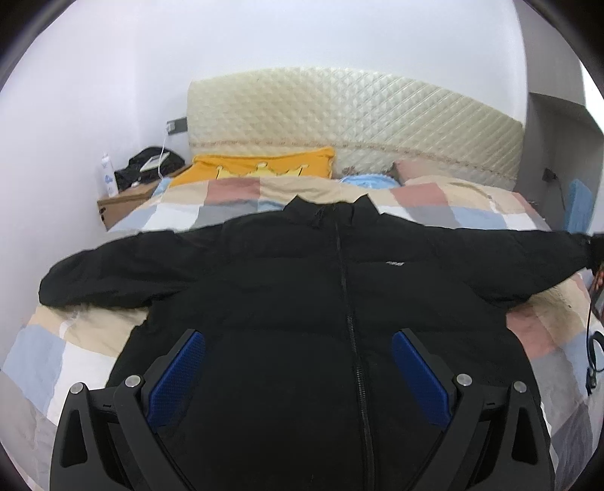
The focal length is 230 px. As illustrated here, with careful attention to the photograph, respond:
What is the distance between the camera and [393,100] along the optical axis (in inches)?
28.91

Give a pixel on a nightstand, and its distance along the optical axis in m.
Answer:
(125,199), 0.808 m

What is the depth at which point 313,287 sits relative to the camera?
326 mm

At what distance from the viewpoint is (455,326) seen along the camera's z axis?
0.851 feet

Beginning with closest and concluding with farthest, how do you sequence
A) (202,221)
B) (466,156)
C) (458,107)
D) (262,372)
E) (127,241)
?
1. (262,372)
2. (127,241)
3. (202,221)
4. (458,107)
5. (466,156)

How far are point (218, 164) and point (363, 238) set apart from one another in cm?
68.5

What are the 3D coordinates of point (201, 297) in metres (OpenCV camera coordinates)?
(-0.137, 0.049, 0.307)

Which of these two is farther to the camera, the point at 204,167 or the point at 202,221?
the point at 204,167

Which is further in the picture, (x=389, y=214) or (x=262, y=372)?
(x=389, y=214)

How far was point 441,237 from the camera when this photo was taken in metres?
0.433

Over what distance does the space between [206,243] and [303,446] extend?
1.223 feet

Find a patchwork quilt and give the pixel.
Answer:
(94, 340)

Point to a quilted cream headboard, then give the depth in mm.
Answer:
(339, 113), 804 mm

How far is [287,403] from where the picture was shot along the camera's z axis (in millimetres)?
189

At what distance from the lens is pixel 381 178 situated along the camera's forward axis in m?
0.822

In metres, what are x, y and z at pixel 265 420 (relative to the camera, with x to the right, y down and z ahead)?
(-0.030, 0.142, 0.173)

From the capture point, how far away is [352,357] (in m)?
0.236

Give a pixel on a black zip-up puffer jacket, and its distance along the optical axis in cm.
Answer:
(302, 286), 32.7 cm

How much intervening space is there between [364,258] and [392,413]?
266mm

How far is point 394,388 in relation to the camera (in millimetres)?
196

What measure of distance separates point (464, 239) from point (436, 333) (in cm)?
29.5

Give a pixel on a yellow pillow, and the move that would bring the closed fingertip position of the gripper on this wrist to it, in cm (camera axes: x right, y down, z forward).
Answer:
(264, 166), offset (-12.6, -38.9, 66.0)
